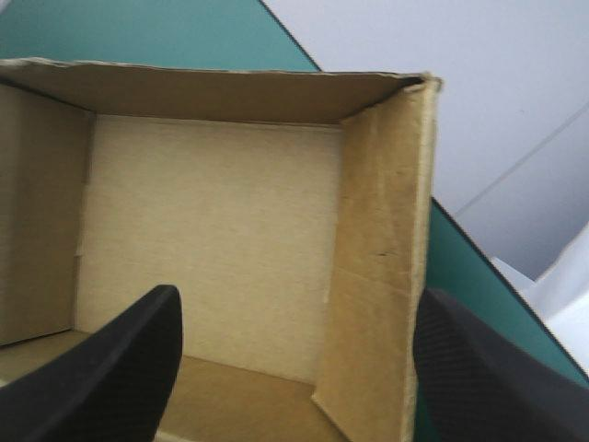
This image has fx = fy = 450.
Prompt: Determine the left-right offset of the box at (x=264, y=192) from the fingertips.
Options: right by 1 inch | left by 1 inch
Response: left by 1 inch

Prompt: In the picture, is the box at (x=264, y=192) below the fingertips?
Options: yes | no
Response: no

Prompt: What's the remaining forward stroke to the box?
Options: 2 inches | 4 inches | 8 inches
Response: 8 inches

